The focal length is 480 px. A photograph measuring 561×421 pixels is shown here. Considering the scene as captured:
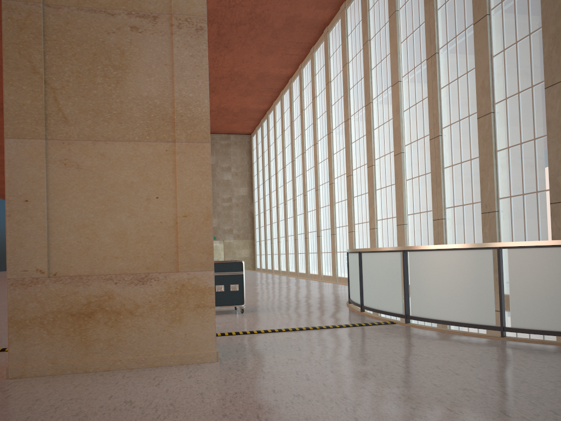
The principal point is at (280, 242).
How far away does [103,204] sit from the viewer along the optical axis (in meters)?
7.47

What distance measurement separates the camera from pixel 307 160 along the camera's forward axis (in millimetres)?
39514

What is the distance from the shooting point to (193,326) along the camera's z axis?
769cm

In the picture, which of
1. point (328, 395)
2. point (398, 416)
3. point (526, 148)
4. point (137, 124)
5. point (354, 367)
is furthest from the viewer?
point (526, 148)

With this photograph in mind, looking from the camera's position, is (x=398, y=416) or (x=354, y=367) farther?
(x=354, y=367)

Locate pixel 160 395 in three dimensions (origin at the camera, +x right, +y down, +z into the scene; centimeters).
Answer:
(-147, 188, 594)

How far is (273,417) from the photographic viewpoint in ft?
16.4

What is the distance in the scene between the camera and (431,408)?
512cm

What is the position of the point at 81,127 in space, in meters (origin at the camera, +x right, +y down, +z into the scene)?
(-3.05, -1.75, 7.43)

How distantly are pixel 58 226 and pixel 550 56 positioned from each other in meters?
14.5

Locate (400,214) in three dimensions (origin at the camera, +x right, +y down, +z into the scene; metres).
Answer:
(5.92, -1.39, 23.85)

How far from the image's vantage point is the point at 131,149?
299 inches

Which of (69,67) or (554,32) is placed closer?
(69,67)

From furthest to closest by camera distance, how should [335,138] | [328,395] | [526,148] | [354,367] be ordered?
[335,138] > [526,148] > [354,367] > [328,395]

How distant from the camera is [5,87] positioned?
23.5ft

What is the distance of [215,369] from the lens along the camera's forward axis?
23.6ft

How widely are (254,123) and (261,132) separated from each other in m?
2.11

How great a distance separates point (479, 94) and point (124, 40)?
559 inches

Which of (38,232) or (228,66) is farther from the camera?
(228,66)

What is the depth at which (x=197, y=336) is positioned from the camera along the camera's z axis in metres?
7.70

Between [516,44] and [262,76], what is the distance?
29.3 m

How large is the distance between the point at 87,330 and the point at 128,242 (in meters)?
1.46

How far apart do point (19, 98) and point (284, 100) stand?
134 ft
